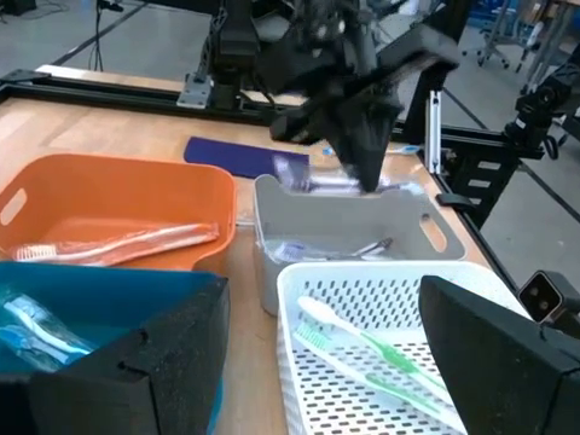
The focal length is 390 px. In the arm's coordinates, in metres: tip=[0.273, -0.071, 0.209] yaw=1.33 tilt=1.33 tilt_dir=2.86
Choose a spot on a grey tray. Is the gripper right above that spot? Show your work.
Grey tray: at (334, 222)
Going straight down, the gripper lands: below the image
Error right in the image: about 0.075 m
Error up in the image: about 0.308 m
Image right, in the arm's axes = (cos(yaw), sin(yaw)) = (cos(1.33), sin(1.33)) = (0.238, 0.971)
Image up, in the arm's axes = (-sin(yaw), cos(yaw)) = (-0.971, 0.238)
Move = error right * image right + error up * image up = 0.075 * (0.238, 0.971) + 0.308 * (-0.971, 0.238) = (-0.281, 0.146) m
Goal = tip + move = (0.273, -0.071) + (-0.281, 0.146) = (-0.008, 0.075) m
Length of the move = sqrt((-0.281)^2 + 0.146^2) = 0.317 m
Lined up (within 0.02 m)? 0.317 >= 0.02, so no
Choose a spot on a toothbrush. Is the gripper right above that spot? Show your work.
Toothbrush: at (309, 337)
Going straight down, the gripper lands: below the image
Error right in the image: about 0.034 m
Error up in the image: about 0.122 m
Image right, in the arm's axes = (cos(yaw), sin(yaw)) = (cos(1.33), sin(1.33)) = (0.238, 0.971)
Image up, in the arm's axes = (-sin(yaw), cos(yaw)) = (-0.971, 0.238)
Move = error right * image right + error up * image up = 0.034 * (0.238, 0.971) + 0.122 * (-0.971, 0.238) = (-0.110, 0.062) m
Goal = tip + move = (0.273, -0.071) + (-0.110, 0.062) = (0.163, -0.009) m
Length of the move = sqrt((-0.110)^2 + 0.062^2) = 0.126 m
Lined up (within 0.02 m)? 0.126 >= 0.02, so no
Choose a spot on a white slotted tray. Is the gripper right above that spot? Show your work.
White slotted tray: at (369, 289)
Going straight down, the gripper lands: below the image
Error right in the image: about 0.080 m
Error up in the image: about 0.156 m
Image right, in the arm's axes = (cos(yaw), sin(yaw)) = (cos(1.33), sin(1.33)) = (0.238, 0.971)
Image up, in the arm's axes = (-sin(yaw), cos(yaw)) = (-0.971, 0.238)
Move = error right * image right + error up * image up = 0.080 * (0.238, 0.971) + 0.156 * (-0.971, 0.238) = (-0.132, 0.115) m
Goal = tip + move = (0.273, -0.071) + (-0.132, 0.115) = (0.141, 0.044) m
Length of the move = sqrt((-0.132)^2 + 0.115^2) = 0.175 m
Lined up (within 0.02 m)? 0.175 >= 0.02, so no
